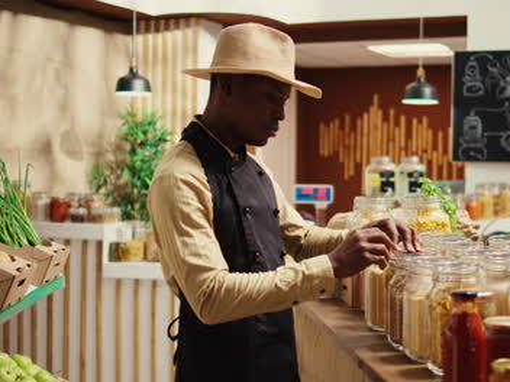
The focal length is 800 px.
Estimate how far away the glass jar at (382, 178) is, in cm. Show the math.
Edges: (380, 156), (380, 196)
Actual span ~ 30.7 cm
Span in pixels = 196 - 156 = 40 px
Distance = focal length * actual span / span in pixels = 800 * 30.7 / 40 = 614.0 cm
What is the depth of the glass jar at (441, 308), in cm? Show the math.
Edges: (460, 261), (435, 374)
Actual span ~ 24.0 cm
Span in pixels = sqrt((460 - 435)**2 + (374 - 261)**2) = 116 px
Distance = focal length * actual span / span in pixels = 800 * 24.0 / 116 = 165.5 cm
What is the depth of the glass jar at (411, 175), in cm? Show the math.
Edges: (411, 155), (411, 194)
Actual span ~ 28.3 cm
Span in pixels = 194 - 155 = 39 px
Distance = focal length * actual span / span in pixels = 800 * 28.3 / 39 = 580.5 cm
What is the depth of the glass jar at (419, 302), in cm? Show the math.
Edges: (421, 256), (412, 359)
Actual span ~ 23.2 cm
Span in pixels = sqrt((421 - 412)**2 + (359 - 256)**2) = 103 px
Distance = focal length * actual span / span in pixels = 800 * 23.2 / 103 = 180.2 cm
